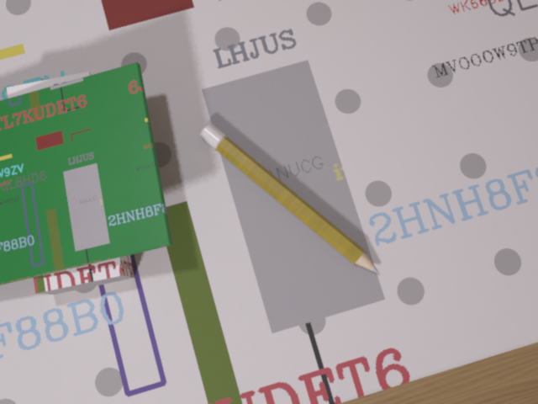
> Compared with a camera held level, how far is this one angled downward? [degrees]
80 deg
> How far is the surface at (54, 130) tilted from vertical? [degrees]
80 deg
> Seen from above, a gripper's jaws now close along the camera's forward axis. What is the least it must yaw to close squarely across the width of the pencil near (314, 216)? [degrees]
40 deg
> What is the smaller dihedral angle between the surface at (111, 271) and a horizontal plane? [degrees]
0 deg
